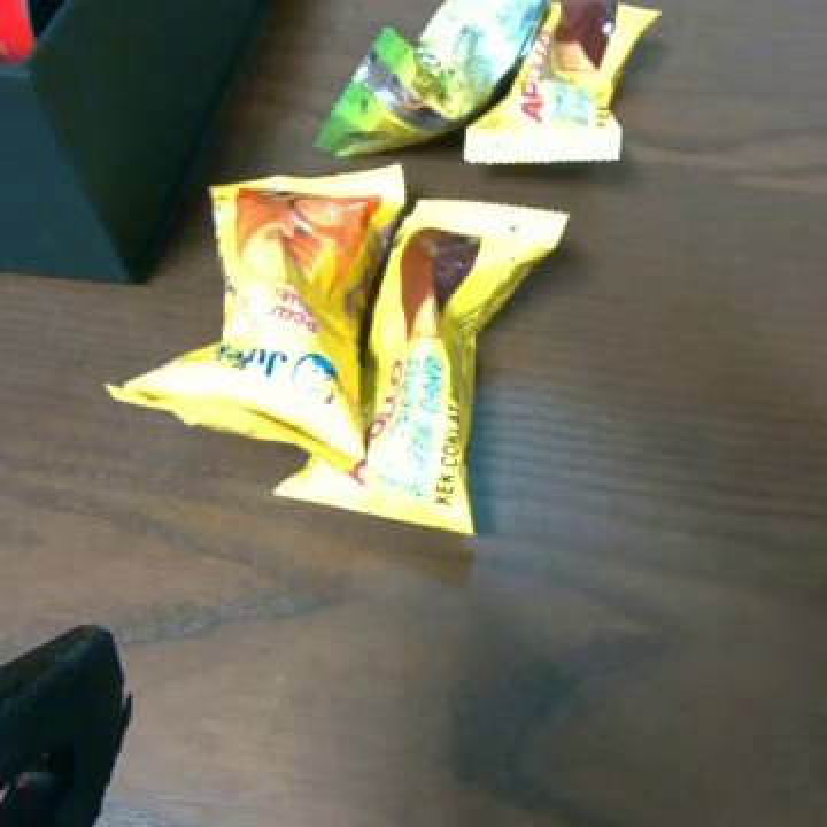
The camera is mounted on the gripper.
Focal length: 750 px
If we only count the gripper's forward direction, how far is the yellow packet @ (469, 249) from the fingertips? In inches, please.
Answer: Along the tool axis, the yellow packet @ (469, 249) sits beyond the tool tip by 5.8 inches.
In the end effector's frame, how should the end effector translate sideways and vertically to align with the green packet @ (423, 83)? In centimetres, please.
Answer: The alignment correction needed for the green packet @ (423, 83) in the end effector's frame is 1.8 centimetres left and 6.7 centimetres up.
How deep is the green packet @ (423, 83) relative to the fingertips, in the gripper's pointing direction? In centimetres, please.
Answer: Counting only the direction the gripper points, the green packet @ (423, 83) is ahead of the jaw tips by 21.0 centimetres.
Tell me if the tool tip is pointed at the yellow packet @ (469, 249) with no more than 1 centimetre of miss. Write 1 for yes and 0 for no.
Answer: 0
